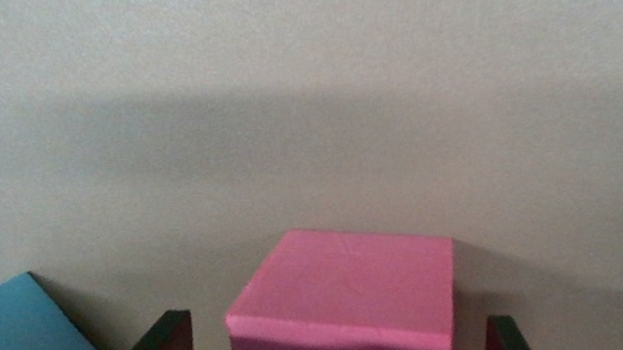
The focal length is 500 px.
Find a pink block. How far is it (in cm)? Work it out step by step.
Position in the image: (339, 327)
Endpoints: (231, 342), (450, 342)
Size in pixels = 450 − 231 = 219 px
True size ≈ 5.7 cm
Distance from the camera = focal length × true size ÷ size in pixels = 500 × 5.7 ÷ 219 = 13.0 cm
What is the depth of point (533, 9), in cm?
15.3
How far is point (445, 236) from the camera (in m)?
0.174
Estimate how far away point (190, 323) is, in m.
0.149
